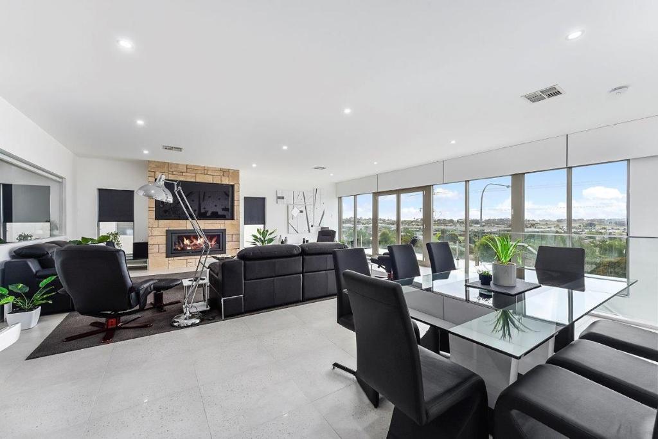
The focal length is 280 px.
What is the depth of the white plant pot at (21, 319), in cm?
307.8
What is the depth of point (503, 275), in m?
2.293
